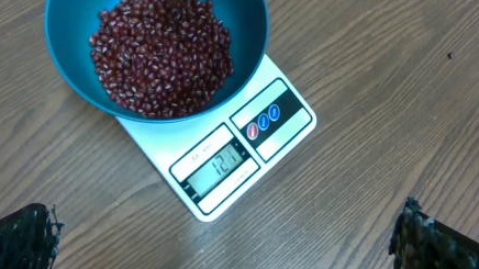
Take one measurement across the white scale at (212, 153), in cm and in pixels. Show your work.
Physical span ~ 15.1 cm
Edges: (160, 173), (283, 76)
Span in pixels = sqrt((283 - 160)**2 + (173 - 76)**2) = 157 px
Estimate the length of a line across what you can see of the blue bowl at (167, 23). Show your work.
Physical span ~ 16.6 cm
Edges: (45, 23), (268, 23)
Span in pixels = 268 - 45 = 223 px
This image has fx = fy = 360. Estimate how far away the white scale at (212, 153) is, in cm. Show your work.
Depth = focal length * physical span / span in pixels = 360 * 15.1 / 157 = 34.6 cm
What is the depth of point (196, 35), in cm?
32.3
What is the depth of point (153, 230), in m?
0.32
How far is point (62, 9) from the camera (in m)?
0.28
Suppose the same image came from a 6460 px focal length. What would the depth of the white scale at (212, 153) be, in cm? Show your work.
Depth = focal length * physical span / span in pixels = 6460 * 15.1 / 157 = 621.3 cm
